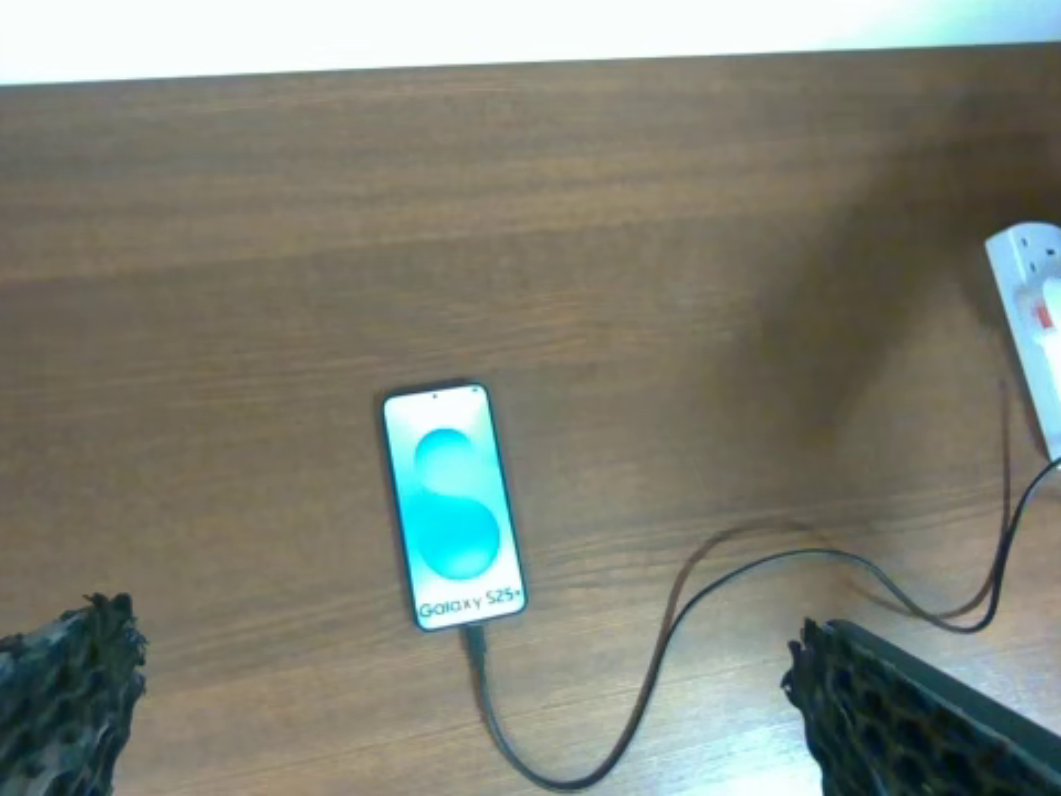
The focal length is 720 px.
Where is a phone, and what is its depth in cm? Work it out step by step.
Location: (438, 421)
Edge pixels: (433, 391), (472, 619)
Apparent span = sqrt((472 - 433)^2 + (619 - 391)^2) = 231 px
Real span ≈ 15.6 cm
Distance from the camera = focal length * real span / apparent span = 720 * 15.6 / 231 = 48.6 cm
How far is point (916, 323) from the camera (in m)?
0.592
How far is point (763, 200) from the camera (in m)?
0.594
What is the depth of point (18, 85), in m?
0.509
